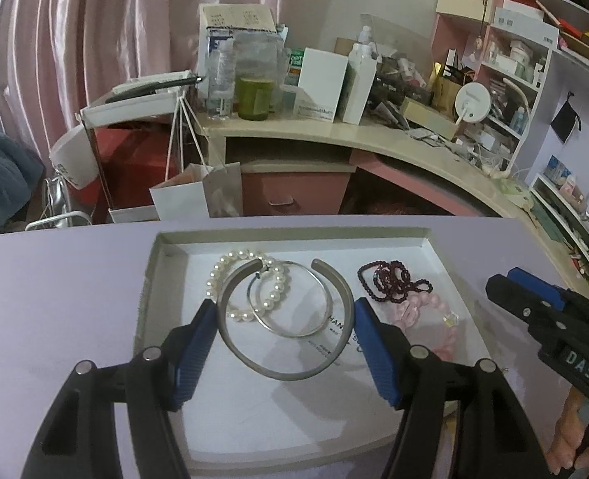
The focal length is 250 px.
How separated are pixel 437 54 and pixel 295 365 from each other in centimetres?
129.4

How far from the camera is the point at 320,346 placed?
0.182 m

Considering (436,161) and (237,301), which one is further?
(436,161)

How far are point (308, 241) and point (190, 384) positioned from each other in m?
0.188

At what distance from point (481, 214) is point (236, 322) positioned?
0.681 meters

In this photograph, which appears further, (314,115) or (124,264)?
(314,115)

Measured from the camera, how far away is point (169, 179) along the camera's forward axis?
460mm

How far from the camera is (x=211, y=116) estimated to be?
49.3cm

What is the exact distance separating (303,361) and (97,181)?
1.815ft

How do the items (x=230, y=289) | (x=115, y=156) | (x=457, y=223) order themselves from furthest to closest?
(x=115, y=156), (x=457, y=223), (x=230, y=289)

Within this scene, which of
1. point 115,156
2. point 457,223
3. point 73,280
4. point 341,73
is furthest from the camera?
point 341,73

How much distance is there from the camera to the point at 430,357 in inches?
2.77

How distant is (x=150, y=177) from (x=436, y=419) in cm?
57.3

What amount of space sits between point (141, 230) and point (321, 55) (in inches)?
21.65

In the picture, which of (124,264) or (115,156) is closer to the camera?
(124,264)

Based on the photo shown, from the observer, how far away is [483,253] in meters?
0.309

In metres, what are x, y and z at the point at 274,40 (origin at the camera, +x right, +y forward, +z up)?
(-0.043, 0.457, 0.467)

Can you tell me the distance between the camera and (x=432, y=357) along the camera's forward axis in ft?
0.229

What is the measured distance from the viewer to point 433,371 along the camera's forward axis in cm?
6.3

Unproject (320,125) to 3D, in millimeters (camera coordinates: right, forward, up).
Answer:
(65, 579, 281)

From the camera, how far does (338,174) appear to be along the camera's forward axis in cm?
65.8

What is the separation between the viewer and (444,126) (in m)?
0.726

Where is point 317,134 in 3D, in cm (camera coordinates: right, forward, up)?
(5.2, 53.1, 23.3)
